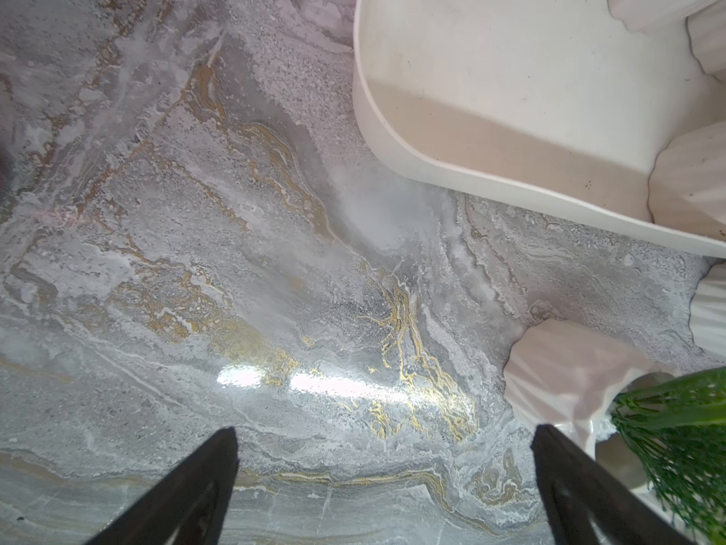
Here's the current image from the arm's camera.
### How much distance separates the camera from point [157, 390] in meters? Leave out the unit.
0.212

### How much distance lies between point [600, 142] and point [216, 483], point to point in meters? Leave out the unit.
0.309

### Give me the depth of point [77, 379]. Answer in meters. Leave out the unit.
0.204

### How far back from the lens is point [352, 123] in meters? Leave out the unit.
0.205

